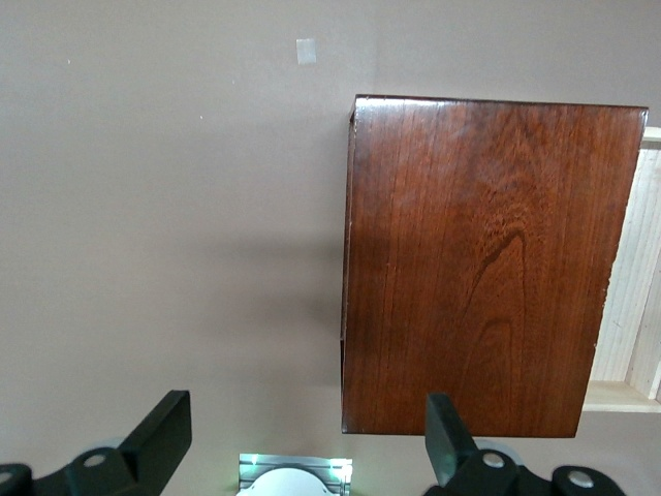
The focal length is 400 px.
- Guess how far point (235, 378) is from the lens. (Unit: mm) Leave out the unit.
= 643
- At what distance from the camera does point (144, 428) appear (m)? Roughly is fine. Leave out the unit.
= 0.12
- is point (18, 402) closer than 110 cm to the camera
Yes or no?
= Yes.
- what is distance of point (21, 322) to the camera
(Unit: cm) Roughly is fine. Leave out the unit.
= 62
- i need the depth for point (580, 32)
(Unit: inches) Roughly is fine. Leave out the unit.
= 20
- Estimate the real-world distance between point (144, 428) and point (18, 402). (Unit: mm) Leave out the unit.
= 729
